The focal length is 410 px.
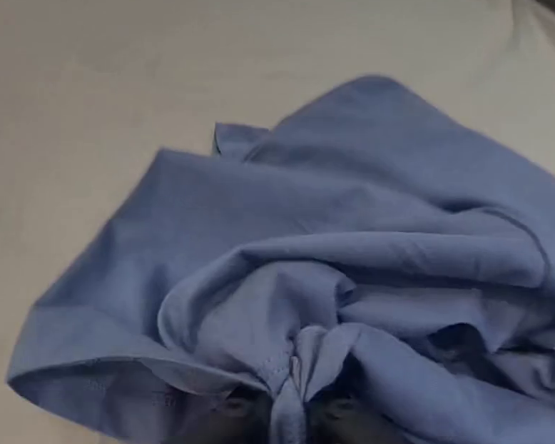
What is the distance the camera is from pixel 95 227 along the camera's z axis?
0.17 m

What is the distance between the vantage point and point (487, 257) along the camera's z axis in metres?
0.15

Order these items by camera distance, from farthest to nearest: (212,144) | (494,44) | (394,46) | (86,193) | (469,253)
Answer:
(494,44) > (394,46) > (212,144) > (86,193) > (469,253)

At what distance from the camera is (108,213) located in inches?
7.09

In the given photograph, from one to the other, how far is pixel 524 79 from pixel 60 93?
46.6cm

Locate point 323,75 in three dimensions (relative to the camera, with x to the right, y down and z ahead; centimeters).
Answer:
(3.6, -11.5, 30.2)

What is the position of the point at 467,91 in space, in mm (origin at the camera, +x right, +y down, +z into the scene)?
(175, -120, 335)

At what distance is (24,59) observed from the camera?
10.29 inches

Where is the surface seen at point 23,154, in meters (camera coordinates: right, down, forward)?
(-0.145, -0.037, 0.200)

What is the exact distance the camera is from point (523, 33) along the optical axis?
0.53 meters

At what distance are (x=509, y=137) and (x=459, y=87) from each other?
7.2 cm

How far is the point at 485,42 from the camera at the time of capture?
1.470 ft

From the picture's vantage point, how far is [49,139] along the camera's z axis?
0.21 m

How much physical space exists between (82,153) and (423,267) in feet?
0.60

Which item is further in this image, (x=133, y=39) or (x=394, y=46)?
(x=394, y=46)

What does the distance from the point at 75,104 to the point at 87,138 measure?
0.04 m

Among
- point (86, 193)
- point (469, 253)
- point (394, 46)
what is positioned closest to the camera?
point (469, 253)

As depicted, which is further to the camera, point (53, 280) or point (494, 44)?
point (494, 44)

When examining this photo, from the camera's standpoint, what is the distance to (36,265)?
0.528ft

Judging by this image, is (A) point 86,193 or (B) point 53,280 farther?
(A) point 86,193

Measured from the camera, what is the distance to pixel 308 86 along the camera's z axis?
28.7 centimetres

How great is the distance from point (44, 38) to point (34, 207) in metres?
0.20

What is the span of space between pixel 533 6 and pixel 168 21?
0.89 metres
